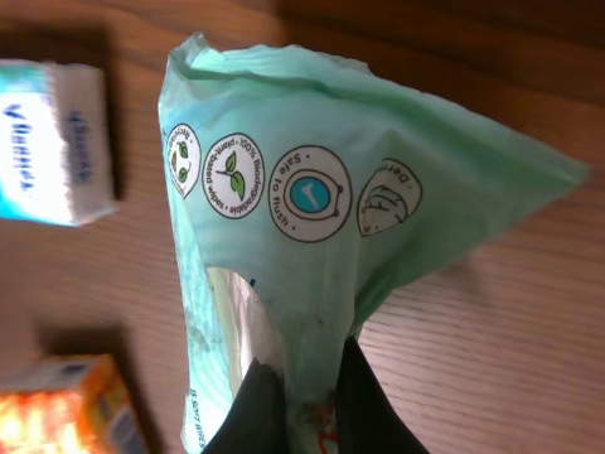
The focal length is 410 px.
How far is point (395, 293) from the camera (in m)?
0.14
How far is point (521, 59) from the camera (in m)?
0.12
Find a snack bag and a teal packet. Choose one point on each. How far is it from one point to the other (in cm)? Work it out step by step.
Snack bag: at (56, 410), depth ≈ 15.8 cm
Teal packet: at (5, 157), depth ≈ 13.1 cm
Difference in the image plane ≈ 9.4 cm
Depth difference = 15.8 - 13.1 = 2.7 cm
Straight-line distance = sqrt(difference in the image plane^2 + depth difference^2) = sqrt(9.4^2 + 2.7^2) = 9.8 cm
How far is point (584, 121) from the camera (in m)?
0.12
